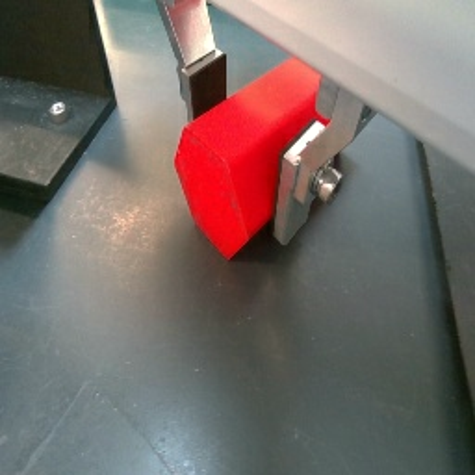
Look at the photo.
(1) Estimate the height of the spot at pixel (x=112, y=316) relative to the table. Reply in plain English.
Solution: The spot at pixel (x=112, y=316) is 0 mm above the table.
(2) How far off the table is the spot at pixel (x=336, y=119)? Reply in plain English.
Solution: Measured up from the table, the spot at pixel (x=336, y=119) is at 55 mm.
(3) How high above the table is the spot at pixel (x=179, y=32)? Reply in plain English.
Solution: The spot at pixel (x=179, y=32) is 55 mm above the table.
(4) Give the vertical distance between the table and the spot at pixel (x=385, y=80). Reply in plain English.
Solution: The spot at pixel (x=385, y=80) is 83 mm above the table.
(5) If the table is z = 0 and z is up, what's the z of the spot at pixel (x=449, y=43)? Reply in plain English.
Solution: The spot at pixel (x=449, y=43) is 92 mm above the table.
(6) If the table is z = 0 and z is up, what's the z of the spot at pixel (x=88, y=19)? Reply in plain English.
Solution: Measured up from the table, the spot at pixel (x=88, y=19) is at 45 mm.
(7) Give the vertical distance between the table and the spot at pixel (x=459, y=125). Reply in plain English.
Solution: Relative to the table, the height of the spot at pixel (x=459, y=125) is 82 mm.
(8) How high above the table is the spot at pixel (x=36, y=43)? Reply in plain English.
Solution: Measured up from the table, the spot at pixel (x=36, y=43) is at 30 mm.
